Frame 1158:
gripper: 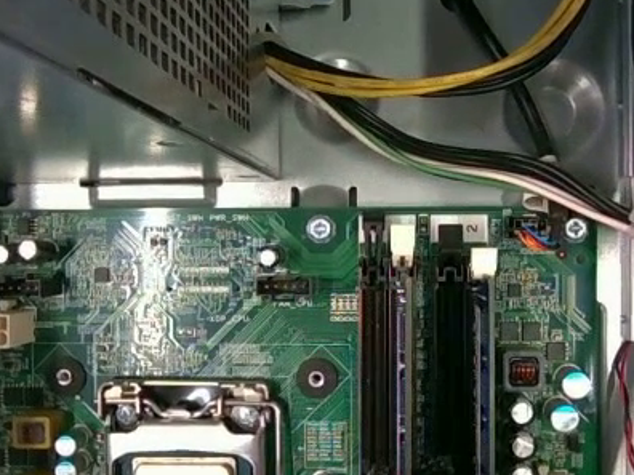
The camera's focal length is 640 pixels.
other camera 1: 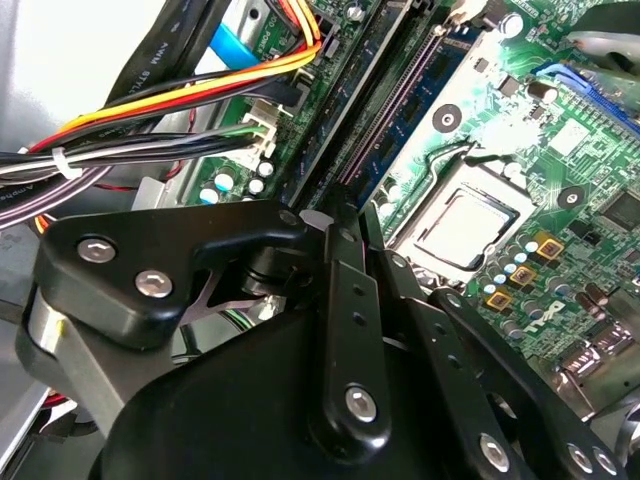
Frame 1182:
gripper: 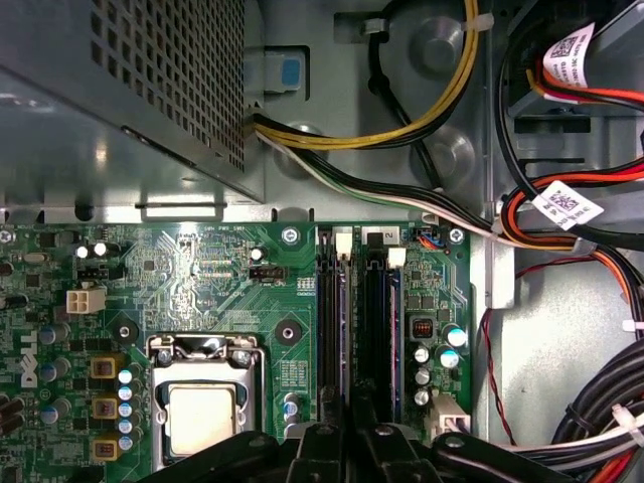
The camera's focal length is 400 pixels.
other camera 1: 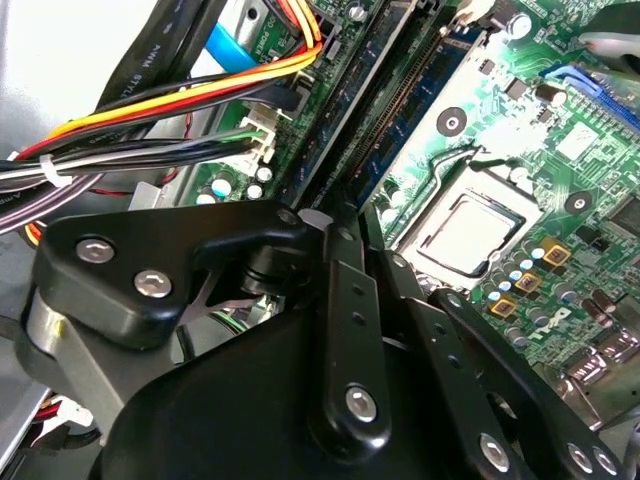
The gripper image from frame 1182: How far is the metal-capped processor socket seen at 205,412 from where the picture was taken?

6.8 in

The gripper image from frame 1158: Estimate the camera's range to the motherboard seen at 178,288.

7.5 in

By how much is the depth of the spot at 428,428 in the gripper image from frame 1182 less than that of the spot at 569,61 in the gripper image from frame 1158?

1.0 in

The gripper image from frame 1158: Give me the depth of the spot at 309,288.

7.2 in

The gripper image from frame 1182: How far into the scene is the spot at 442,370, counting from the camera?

6.7 in

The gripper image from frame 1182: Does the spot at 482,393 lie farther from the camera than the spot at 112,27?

yes

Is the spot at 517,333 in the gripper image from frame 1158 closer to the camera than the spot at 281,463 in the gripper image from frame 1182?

no

